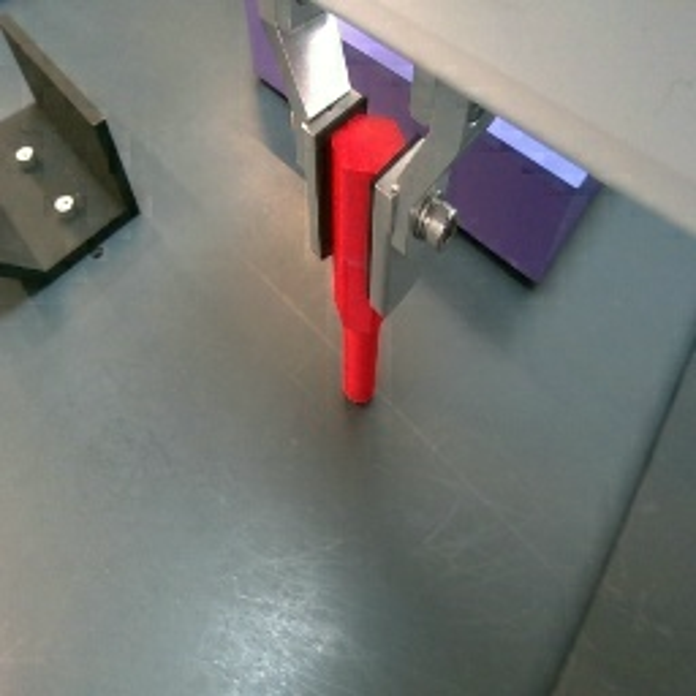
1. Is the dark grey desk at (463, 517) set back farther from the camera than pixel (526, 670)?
yes
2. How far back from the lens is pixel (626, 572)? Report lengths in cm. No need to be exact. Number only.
16
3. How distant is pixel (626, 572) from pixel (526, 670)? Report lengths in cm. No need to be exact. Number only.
5
